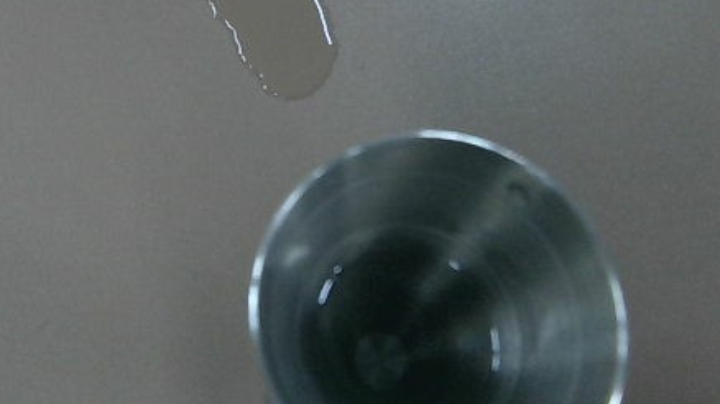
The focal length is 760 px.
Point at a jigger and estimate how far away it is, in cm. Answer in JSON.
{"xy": [441, 319], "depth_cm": 12.7}
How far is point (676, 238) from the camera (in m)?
0.223
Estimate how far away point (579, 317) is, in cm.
10.0
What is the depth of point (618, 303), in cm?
9.4
